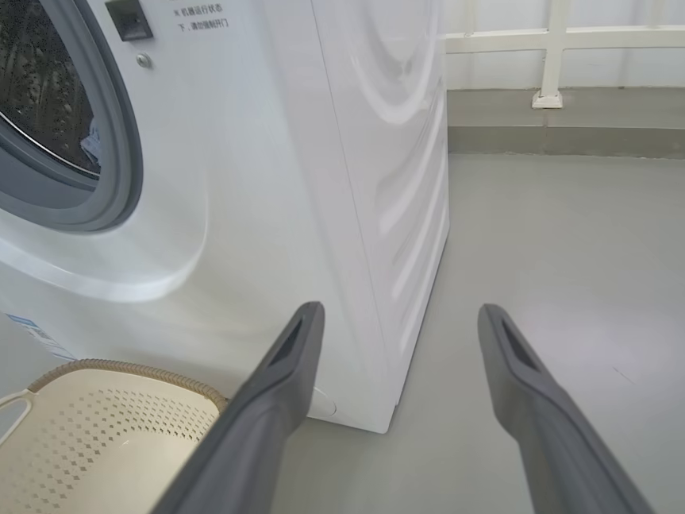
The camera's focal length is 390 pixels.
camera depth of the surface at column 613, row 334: 20 in
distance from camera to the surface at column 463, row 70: 41 in
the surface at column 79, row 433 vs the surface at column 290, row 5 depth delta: 13 in
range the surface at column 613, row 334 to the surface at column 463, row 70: 32 in
